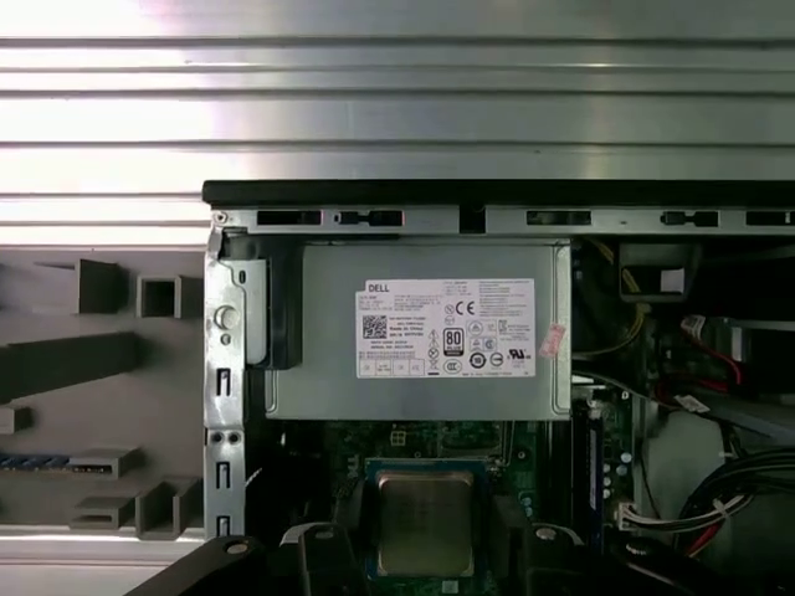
The white label near column 420, row 328 — real length?
1. 77 mm 2. 131 mm
1
Looking at the white label near column 420, row 328, how wide is it?
1. 42 mm 2. 24 mm
1
I'd like the distance from the camera to the white label near column 420, row 328.
1. 214 mm 2. 310 mm
1
